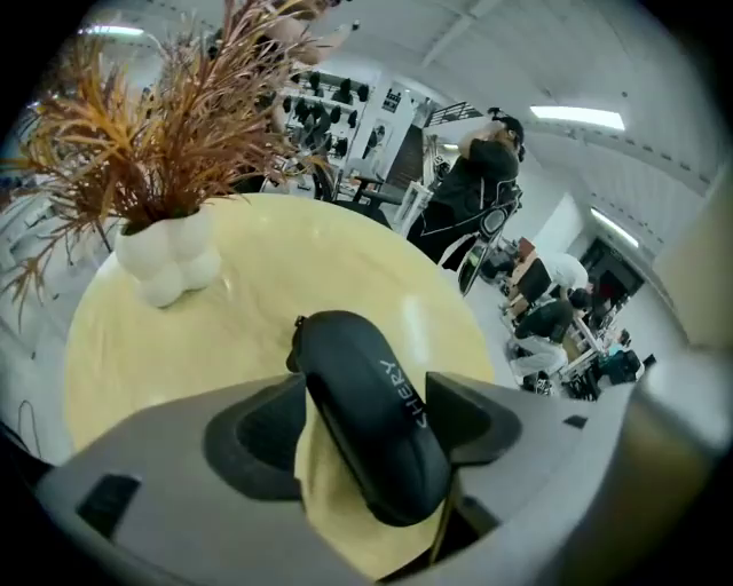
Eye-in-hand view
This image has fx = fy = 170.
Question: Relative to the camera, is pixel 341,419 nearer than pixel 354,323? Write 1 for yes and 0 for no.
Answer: 1

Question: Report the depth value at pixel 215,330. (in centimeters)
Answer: Around 12.2 cm.

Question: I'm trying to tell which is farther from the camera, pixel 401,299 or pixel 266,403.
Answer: Pixel 401,299.

